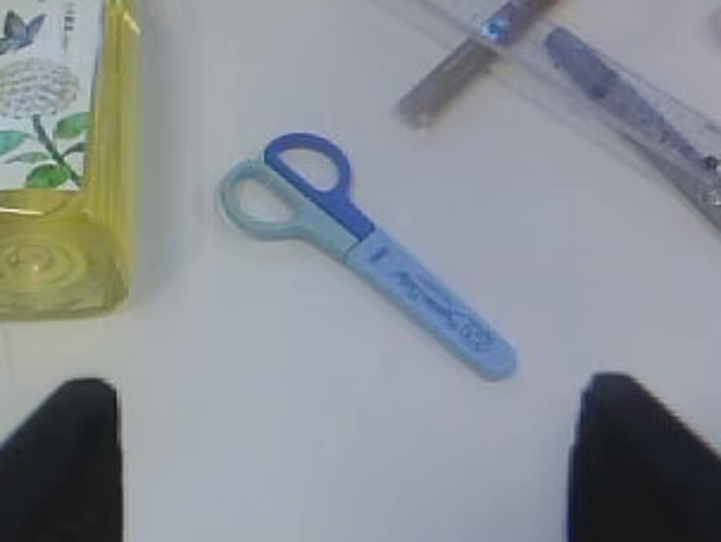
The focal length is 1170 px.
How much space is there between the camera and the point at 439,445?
0.385 metres

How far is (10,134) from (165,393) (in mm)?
97

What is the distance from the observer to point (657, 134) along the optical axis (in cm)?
45.5

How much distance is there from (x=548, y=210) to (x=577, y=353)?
2.36 inches

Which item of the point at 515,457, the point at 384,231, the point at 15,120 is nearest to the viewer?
the point at 15,120

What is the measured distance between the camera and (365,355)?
0.400 m

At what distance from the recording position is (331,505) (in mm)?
370

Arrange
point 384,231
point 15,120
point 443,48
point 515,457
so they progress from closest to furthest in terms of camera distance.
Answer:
1. point 15,120
2. point 515,457
3. point 384,231
4. point 443,48

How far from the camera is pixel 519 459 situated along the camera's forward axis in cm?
38.6

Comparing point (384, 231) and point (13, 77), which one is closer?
point (13, 77)

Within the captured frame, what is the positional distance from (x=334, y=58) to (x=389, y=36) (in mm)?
27

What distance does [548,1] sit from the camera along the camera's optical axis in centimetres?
49.2

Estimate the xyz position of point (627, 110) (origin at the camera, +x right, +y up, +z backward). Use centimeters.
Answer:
(10.5, 6.3, -46.1)

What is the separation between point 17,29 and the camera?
37.8 centimetres

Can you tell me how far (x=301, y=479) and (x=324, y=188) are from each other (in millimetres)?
112

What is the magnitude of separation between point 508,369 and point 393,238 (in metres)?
0.062

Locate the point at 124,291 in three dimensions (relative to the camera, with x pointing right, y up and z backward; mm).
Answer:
(-78, -7, -390)

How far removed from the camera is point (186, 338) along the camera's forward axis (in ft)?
1.296

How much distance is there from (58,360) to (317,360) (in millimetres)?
85

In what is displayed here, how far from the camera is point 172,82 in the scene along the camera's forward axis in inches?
17.94

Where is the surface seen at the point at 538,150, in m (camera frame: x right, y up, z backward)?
(0.070, 0.047, -0.457)

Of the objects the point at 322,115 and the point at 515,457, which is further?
the point at 322,115

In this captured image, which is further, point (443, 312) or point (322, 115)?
point (322, 115)
